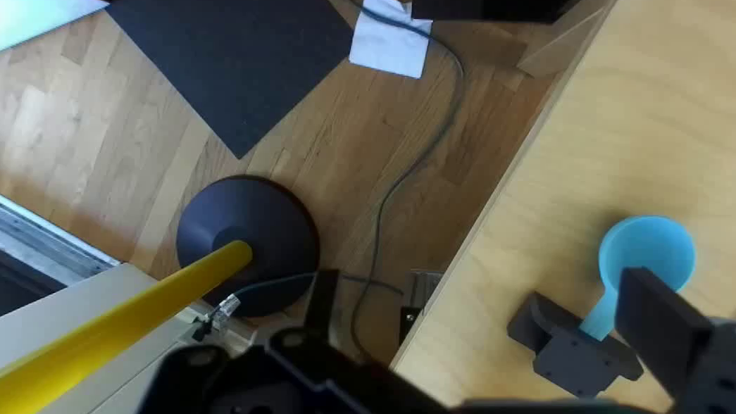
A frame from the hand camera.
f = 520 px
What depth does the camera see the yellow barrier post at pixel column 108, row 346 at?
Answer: 72.1 cm.
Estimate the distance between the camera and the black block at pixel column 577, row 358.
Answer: 40.0 cm.
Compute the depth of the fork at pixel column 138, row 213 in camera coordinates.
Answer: Not found.
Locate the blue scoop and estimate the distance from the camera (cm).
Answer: column 646, row 248, 40.6 cm
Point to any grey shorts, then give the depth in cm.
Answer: Grey shorts not visible.
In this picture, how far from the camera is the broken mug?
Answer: Not in frame.
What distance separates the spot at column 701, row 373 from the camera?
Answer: 9.2 cm.
